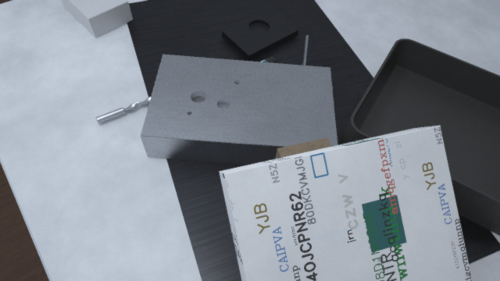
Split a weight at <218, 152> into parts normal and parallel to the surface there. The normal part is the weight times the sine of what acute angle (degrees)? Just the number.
0
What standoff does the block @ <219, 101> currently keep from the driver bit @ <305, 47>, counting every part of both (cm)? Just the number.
3
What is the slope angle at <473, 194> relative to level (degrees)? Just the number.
89
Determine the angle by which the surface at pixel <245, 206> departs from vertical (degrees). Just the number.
58
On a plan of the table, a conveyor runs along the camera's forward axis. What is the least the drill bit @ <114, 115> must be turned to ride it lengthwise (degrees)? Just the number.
55
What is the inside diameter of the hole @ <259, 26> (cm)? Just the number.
3
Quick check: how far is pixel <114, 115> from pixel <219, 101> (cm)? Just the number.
11
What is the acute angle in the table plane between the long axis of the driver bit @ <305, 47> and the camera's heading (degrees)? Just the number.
4
